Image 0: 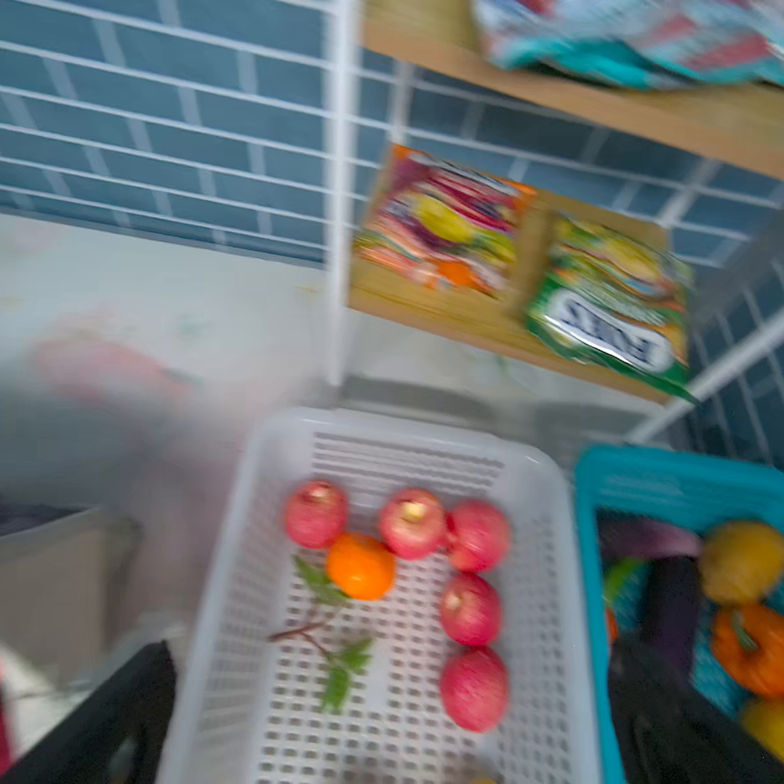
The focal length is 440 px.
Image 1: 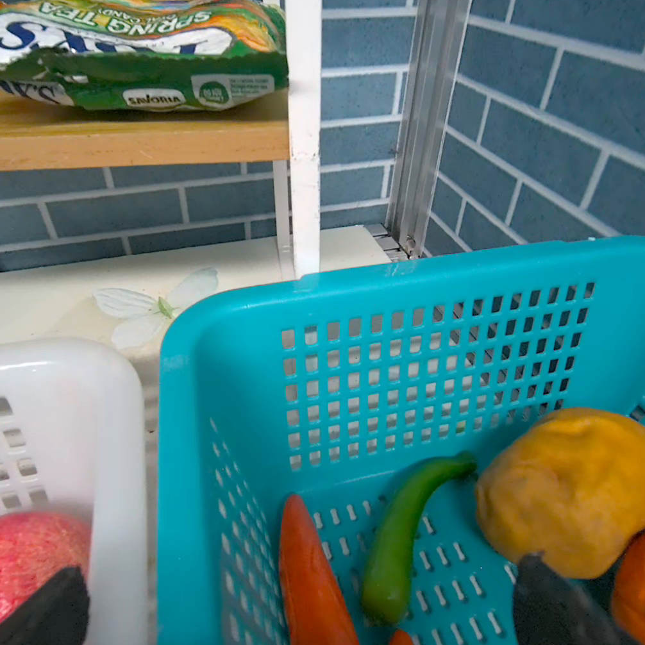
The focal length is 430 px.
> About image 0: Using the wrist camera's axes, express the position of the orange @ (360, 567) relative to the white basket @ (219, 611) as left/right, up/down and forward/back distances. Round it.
9 cm to the right / 0 cm up / 7 cm forward
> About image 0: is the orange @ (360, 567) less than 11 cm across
Yes
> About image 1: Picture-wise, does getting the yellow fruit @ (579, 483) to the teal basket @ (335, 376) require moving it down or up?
Up
